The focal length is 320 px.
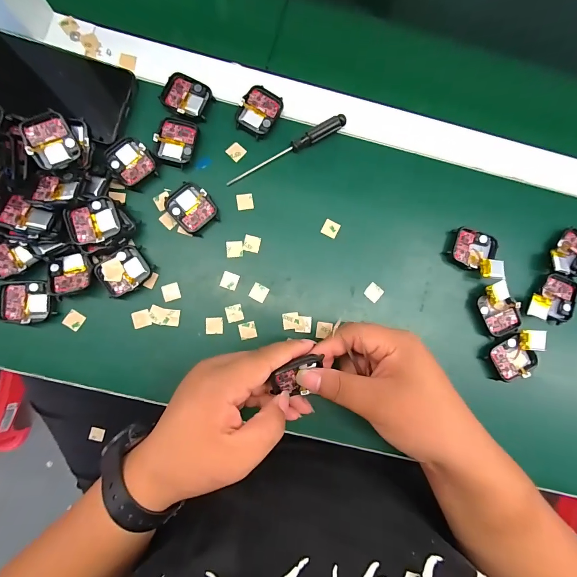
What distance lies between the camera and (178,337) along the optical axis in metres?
0.301

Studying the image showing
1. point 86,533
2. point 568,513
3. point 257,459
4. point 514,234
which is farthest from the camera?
point 568,513

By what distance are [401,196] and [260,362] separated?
23.4 centimetres

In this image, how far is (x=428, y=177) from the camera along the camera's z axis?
343 millimetres

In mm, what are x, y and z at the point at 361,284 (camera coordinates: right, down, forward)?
(72, -4, 317)

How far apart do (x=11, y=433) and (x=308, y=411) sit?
1001 millimetres

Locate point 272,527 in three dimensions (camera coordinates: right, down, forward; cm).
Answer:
(-1.2, 18.2, 24.6)

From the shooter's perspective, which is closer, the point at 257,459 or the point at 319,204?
the point at 257,459

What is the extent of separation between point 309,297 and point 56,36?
1.164 ft

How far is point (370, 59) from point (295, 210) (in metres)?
0.419

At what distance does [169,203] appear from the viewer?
30.4cm

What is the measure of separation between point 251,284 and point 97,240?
0.448ft

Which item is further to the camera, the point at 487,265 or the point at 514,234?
the point at 514,234

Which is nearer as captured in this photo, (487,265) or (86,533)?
(86,533)

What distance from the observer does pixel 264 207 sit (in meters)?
0.318

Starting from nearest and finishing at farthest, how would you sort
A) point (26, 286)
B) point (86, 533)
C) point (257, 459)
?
point (257, 459), point (86, 533), point (26, 286)

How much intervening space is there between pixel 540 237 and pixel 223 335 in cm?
33.7

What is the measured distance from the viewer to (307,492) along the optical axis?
0.898 ft

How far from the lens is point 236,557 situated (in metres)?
0.226

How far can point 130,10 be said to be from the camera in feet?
1.317

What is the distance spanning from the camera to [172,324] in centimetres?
30.2

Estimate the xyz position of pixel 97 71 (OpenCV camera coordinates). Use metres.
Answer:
(-0.209, -0.238, 0.353)

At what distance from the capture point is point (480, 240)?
1.055 feet
